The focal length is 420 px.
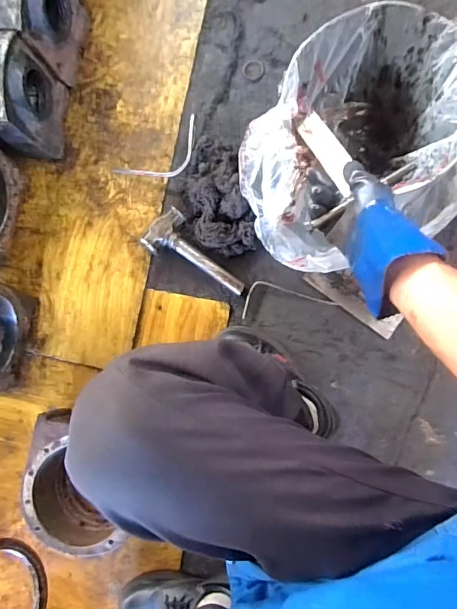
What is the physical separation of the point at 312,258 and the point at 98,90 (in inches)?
22.60

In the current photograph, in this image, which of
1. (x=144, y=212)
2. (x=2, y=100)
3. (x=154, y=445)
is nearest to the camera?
(x=154, y=445)

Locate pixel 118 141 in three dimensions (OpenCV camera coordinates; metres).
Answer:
(-0.227, -0.335, 0.902)

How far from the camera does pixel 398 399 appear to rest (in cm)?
77.7

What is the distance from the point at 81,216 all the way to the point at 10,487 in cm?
57.6

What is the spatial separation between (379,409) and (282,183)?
0.442 metres

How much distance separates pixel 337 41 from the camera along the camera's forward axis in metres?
0.695

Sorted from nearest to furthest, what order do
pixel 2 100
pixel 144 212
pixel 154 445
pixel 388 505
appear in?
pixel 154 445 < pixel 388 505 < pixel 2 100 < pixel 144 212

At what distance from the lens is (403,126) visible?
31.23 inches

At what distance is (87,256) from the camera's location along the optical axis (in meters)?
0.885

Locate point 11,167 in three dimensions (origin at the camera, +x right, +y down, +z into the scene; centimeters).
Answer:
(-42.4, -26.6, 84.8)

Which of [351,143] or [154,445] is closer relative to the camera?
[154,445]

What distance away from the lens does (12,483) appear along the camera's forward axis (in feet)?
2.766

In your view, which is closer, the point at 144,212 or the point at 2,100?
the point at 2,100

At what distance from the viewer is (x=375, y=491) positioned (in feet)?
1.189

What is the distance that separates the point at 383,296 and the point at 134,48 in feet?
2.487

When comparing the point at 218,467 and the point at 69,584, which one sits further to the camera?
the point at 69,584

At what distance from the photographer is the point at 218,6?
2.927 ft

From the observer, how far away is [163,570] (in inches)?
30.69

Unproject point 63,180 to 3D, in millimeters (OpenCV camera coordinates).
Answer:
(-347, -257, 910)

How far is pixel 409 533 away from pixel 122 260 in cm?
70.0

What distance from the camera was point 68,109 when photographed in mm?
915

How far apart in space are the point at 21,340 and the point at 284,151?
618mm
